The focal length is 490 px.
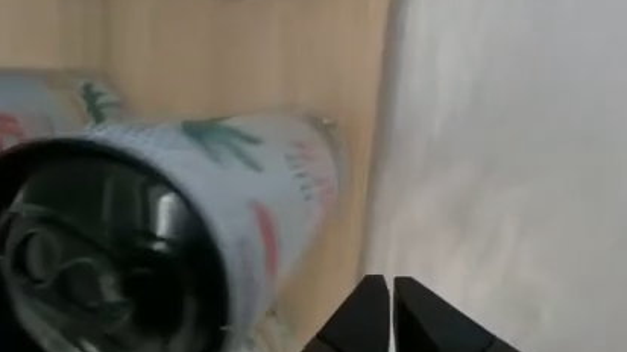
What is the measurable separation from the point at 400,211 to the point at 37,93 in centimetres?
18.7

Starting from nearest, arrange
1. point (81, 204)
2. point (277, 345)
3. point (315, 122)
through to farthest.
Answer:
point (81, 204) < point (315, 122) < point (277, 345)

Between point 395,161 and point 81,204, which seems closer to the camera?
point 81,204

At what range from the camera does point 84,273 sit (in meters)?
0.117

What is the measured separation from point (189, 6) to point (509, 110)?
0.173 metres

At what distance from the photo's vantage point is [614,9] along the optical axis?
0.809ft

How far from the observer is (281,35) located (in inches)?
9.35

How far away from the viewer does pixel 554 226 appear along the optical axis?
0.264 metres

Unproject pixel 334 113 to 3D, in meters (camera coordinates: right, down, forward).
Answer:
(0.010, -0.030, 0.237)

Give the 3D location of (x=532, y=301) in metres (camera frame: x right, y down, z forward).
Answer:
(0.126, 0.072, 0.271)

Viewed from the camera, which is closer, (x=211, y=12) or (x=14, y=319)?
(x=14, y=319)

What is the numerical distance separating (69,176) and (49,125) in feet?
0.301

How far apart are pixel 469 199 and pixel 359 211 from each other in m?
0.075

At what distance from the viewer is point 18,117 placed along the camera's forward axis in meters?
0.182

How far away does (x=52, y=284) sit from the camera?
0.119 meters

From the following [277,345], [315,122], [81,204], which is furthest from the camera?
[277,345]

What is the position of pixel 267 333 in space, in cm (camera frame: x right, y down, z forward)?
(-2.4, 8.4, 25.7)

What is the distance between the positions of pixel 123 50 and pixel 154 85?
0.023m

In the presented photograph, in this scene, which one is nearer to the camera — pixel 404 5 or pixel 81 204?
pixel 81 204

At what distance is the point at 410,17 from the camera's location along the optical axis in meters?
0.272

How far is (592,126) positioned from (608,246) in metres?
0.067

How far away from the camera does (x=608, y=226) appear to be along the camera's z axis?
0.257 metres

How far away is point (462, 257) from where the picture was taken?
278 millimetres
